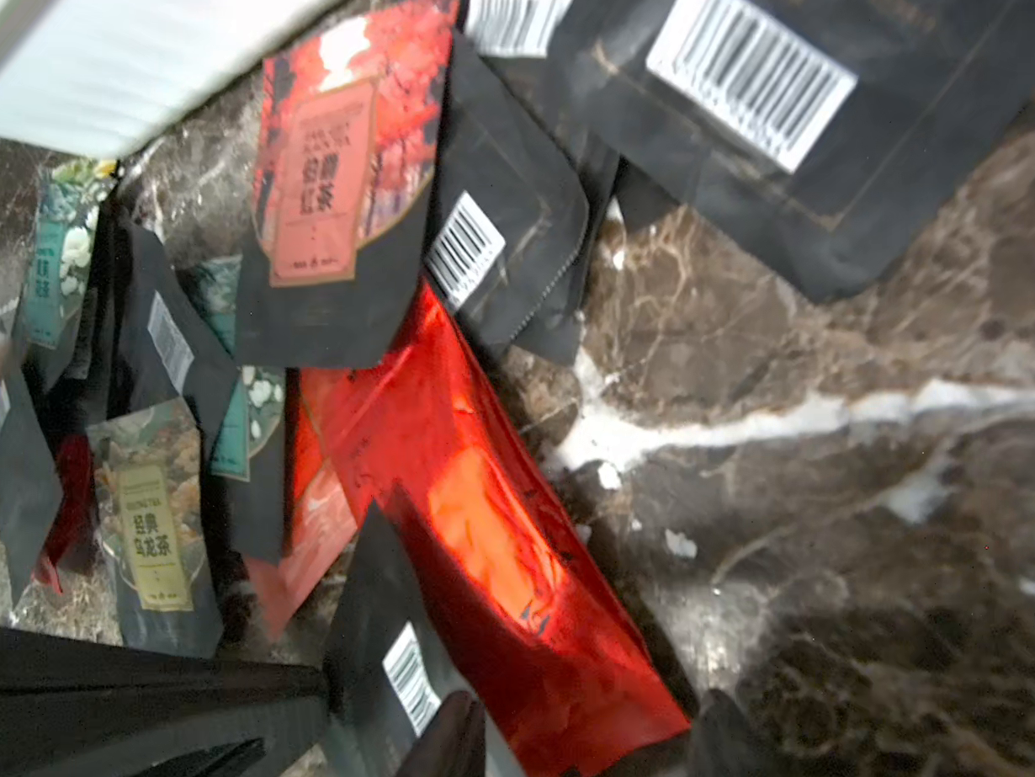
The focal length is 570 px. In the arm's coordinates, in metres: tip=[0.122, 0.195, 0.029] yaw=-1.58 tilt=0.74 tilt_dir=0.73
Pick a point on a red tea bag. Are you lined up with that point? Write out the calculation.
Red tea bag: at (504, 569)
Spot straight below the gripper: (613, 684)
Error right in the picture ≈ -0.022 m
Error up in the picture ≈ 0.017 m
Picture right, in the arm's axes = (cos(yaw), sin(yaw)) = (cos(-1.58), sin(-1.58)) = (-0.009, -1.000)
Picture up, in the arm's axes = (-sin(yaw), cos(yaw)) = (1.000, -0.009)
Move = error right * picture right + error up * picture up = -0.022 * (-0.009, -1.000) + 0.017 * (1.000, -0.009) = (0.017, 0.022) m
Target = tip + move = (0.122, 0.195) + (0.017, 0.022) = (0.139, 0.217) m
Distance to move = sqrt(0.017^2 + 0.022^2) = 0.028 m
Lined up (within 0.02 m)? 0.028 >= 0.02, so no
